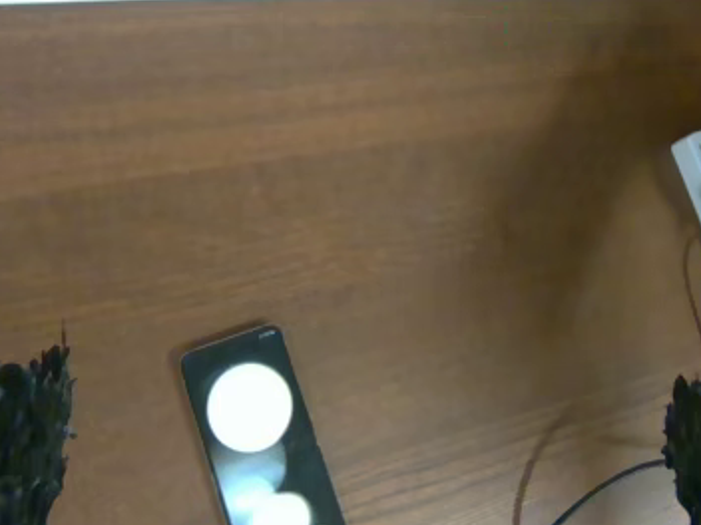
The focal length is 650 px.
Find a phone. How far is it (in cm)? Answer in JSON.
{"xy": [271, 480], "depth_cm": 42.1}
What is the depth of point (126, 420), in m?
0.408
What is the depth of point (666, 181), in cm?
64.8
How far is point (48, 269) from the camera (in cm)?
42.4
